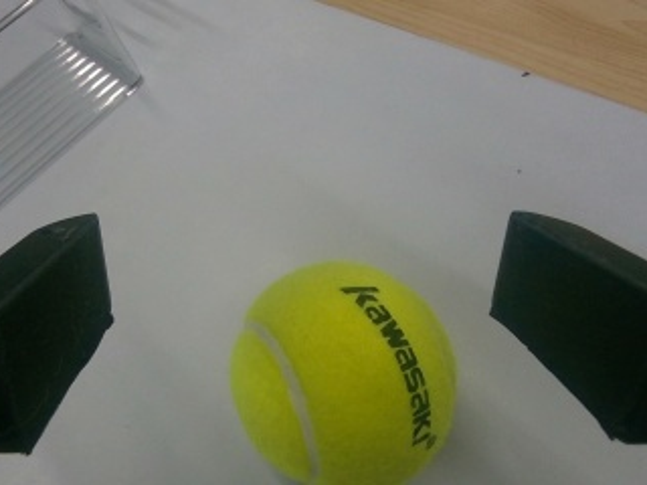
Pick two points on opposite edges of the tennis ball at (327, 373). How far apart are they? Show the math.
Actual size ≈ 6.0 cm
Opposite edges: (231, 373), (453, 373)
Size in the image = 453 − 231 = 222 px
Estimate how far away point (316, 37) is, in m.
0.256
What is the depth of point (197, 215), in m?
0.219
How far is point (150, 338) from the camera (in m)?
0.195
